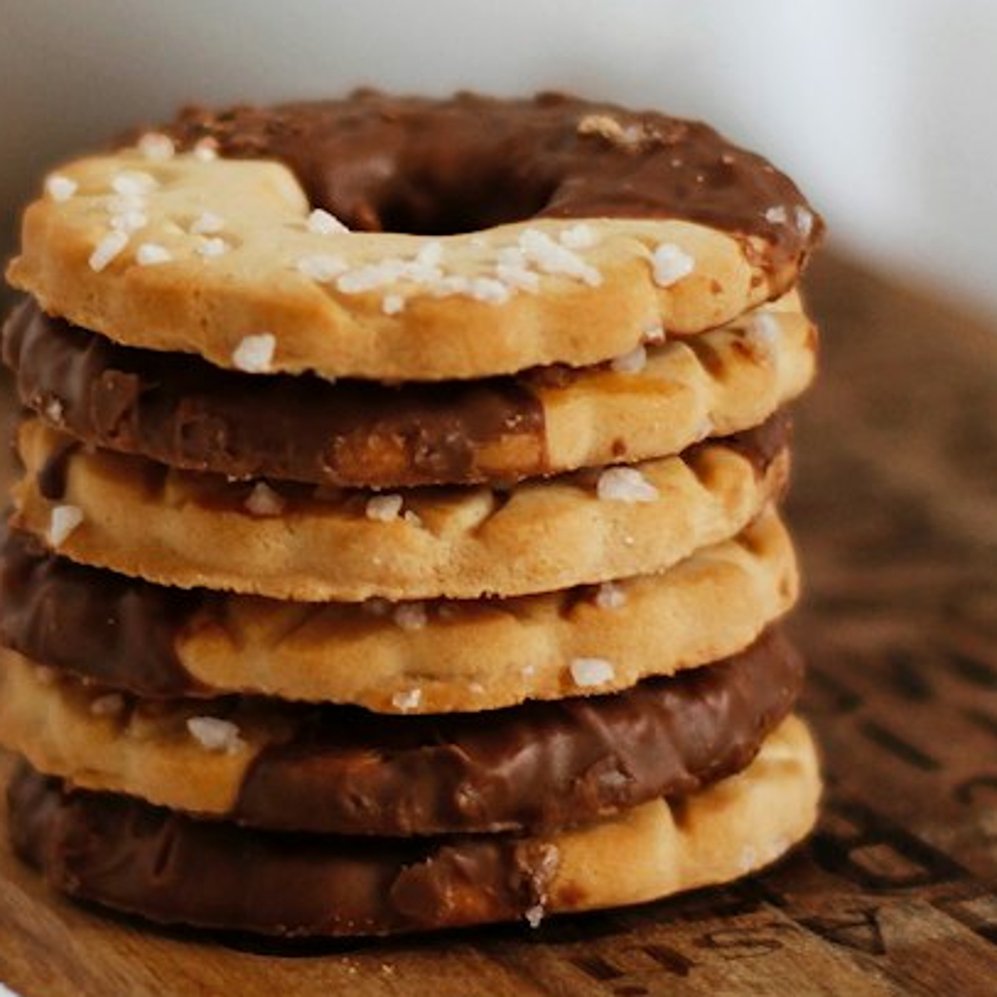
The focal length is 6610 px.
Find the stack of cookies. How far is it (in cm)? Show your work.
Location: (403, 519)
Edges: (234, 931), (573, 99)
Size in the image = sqrt((573 - 234)**2 + (931 - 99)**2) = 898 px
Real size ~ 7.3 cm
Distance = focal length * real size / size in the image = 6610 * 7.3 / 898 = 53.7 cm
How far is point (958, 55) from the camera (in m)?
0.813
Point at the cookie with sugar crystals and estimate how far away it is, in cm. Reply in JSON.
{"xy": [386, 629], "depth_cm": 53.4}
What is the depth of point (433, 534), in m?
0.530
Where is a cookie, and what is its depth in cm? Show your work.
Location: (408, 872)
Edges: (33, 865), (806, 828)
Size in the image = sqrt((806 - 33)**2 + (865 - 828)**2) = 774 px
Real size ~ 6.3 cm
Distance = focal length * real size / size in the image = 6610 * 6.3 / 774 = 53.8 cm
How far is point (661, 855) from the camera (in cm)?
54.3
